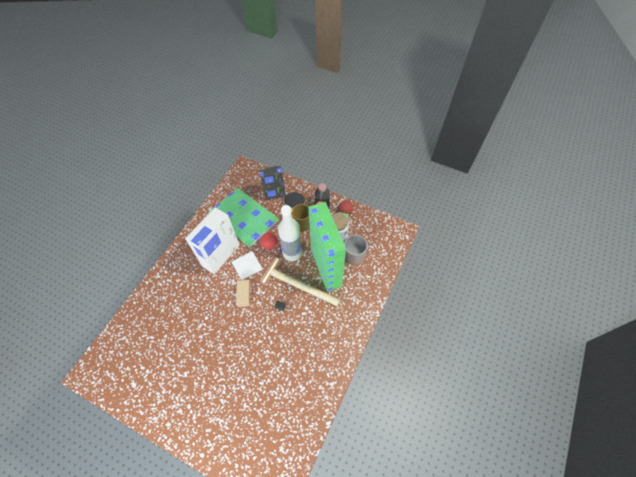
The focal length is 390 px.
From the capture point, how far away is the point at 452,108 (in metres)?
2.427

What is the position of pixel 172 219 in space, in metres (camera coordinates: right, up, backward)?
(-0.978, 0.131, -2.639)

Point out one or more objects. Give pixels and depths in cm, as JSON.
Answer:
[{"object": "bottle", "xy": [289, 235], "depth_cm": 135.7}, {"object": "box", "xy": [273, 182], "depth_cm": 157.2}, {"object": "hammer", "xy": [295, 282], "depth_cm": 144.8}]

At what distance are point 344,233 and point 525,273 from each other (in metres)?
1.538

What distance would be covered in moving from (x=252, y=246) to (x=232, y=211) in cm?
19.0

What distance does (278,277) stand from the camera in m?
1.465

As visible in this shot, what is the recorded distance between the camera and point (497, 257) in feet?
8.074

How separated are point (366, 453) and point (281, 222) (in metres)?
1.315

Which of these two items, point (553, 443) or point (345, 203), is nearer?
point (345, 203)

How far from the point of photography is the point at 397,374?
2.119 meters

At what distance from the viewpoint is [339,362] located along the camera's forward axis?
132.6 centimetres

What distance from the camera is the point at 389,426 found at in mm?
1991

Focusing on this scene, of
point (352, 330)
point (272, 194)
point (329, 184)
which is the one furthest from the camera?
point (329, 184)

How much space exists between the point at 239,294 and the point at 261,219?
13.54 inches

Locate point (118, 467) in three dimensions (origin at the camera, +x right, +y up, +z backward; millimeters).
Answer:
(-980, -1120, -1918)

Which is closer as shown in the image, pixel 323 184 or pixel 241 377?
pixel 241 377

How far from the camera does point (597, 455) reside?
1.698 metres

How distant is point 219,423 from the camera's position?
4.060 ft
